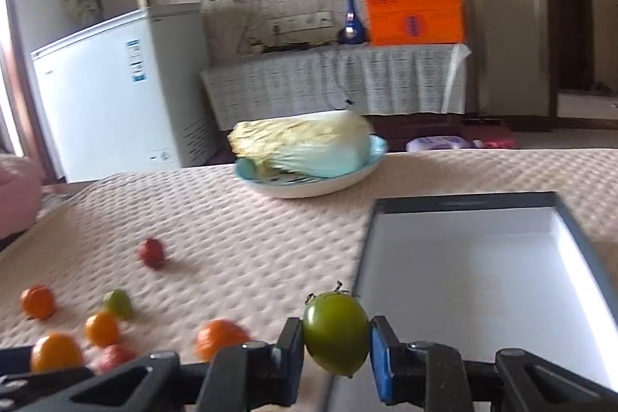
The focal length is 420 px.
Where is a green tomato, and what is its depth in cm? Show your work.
Pixel: (334, 339)
Edge pixels: (333, 290), (338, 375)
Apparent span = √((338 - 333)² + (375 - 290)²) = 85 px
Physical span ≈ 3.0 cm
Depth = focal length × physical span / apparent span = 420 × 3.0 / 85 = 14.8 cm
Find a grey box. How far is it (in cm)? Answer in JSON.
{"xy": [603, 273], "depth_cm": 24.0}
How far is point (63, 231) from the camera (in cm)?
51.9
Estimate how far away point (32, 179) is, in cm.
53.7
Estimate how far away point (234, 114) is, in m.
1.962
